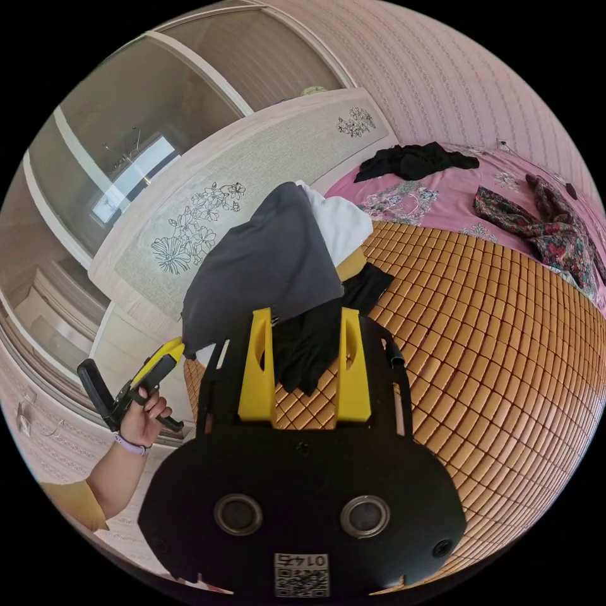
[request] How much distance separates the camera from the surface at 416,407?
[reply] 203 millimeters
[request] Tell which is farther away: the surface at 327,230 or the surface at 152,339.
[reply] the surface at 152,339
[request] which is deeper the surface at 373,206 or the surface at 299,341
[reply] the surface at 373,206
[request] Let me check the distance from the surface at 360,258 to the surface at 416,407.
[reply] 259 millimeters
